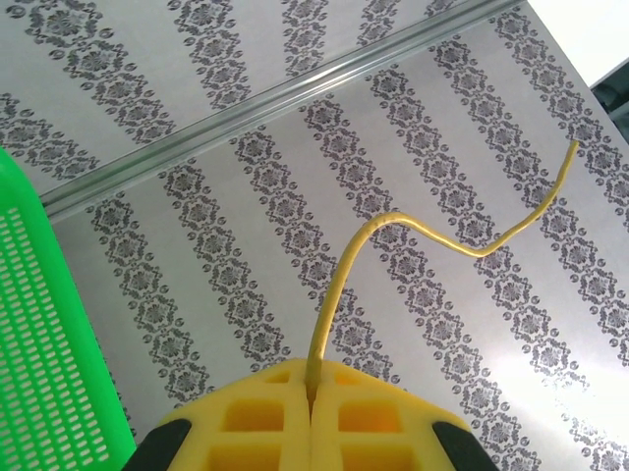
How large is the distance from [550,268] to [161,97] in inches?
26.56

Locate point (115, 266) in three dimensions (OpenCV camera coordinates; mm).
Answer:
(-316, 45, 631)

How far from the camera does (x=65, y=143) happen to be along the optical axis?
0.535 metres

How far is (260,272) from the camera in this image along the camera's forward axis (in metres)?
0.636

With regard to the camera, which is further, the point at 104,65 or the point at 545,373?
the point at 545,373

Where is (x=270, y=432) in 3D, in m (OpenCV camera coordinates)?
(-0.006, 0.031, 0.062)

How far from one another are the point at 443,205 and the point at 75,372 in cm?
57.2

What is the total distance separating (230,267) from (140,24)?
0.361 meters

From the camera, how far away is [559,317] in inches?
24.99

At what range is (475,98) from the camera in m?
0.694

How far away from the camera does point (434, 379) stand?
61.4 centimetres

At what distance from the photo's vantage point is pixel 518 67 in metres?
0.706

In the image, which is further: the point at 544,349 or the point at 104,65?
the point at 544,349

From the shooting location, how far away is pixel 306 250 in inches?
25.34

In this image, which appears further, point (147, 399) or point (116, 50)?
point (147, 399)

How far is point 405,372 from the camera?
0.615 meters

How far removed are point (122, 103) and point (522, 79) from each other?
26.73 inches
